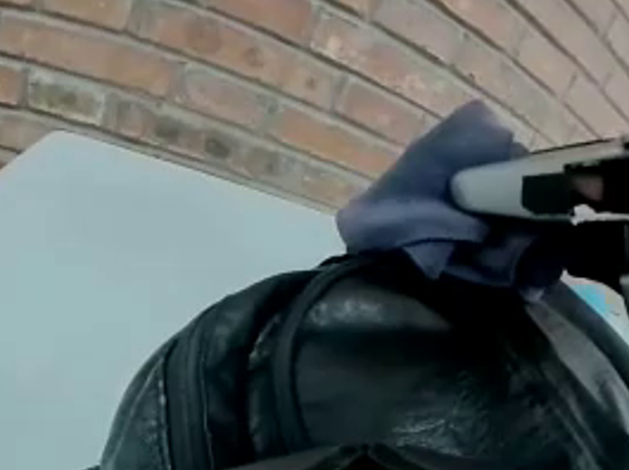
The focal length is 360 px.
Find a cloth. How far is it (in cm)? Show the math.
Pixel: (409, 210)
Edge pixels: (398, 157), (528, 296)
Apparent size = sqrt((528 - 398)^2 + (296 - 157)^2) = 190 px
Actual size: about 11.7 cm
Distance = focal length * actual size / apparent size = 360 * 11.7 / 190 = 22.2 cm
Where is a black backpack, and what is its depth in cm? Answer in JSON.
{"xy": [361, 350], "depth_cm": 16.1}
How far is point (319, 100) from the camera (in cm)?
41.0
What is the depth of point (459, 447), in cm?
13.8
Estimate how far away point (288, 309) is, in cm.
16.9
